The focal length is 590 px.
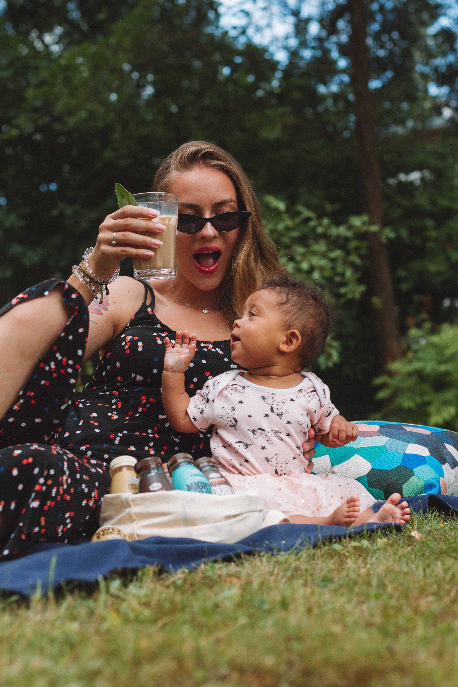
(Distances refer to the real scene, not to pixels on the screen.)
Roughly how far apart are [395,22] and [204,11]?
102 inches

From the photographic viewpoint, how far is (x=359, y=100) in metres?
7.11

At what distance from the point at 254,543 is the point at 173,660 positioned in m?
0.82

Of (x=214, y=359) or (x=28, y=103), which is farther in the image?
(x=28, y=103)

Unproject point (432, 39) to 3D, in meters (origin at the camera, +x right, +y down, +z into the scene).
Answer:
(2.74, -4.09, 7.96)

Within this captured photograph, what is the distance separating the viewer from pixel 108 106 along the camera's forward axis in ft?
25.0

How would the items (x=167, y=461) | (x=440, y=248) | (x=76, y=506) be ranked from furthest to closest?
(x=440, y=248)
(x=167, y=461)
(x=76, y=506)

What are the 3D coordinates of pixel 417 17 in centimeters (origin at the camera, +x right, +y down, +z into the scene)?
(255, -440, 799)

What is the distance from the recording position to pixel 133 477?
2.07 meters

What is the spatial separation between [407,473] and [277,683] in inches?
78.2

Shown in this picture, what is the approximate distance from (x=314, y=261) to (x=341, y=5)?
3.96 meters

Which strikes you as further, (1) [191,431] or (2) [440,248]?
(2) [440,248]

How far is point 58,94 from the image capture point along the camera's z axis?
7.73 m

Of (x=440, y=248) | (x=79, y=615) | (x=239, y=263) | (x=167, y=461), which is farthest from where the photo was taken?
(x=440, y=248)

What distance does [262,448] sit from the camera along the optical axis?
2418 mm

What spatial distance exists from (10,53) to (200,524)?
8451mm

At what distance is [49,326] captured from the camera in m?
1.90

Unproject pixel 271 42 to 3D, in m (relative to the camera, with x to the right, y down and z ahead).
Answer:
(0.54, -3.81, 7.46)

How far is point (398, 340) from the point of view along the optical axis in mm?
7305

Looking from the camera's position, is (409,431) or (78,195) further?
(78,195)

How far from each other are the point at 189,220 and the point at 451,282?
5770mm

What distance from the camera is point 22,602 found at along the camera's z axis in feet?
4.66

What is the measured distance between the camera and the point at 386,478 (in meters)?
2.89
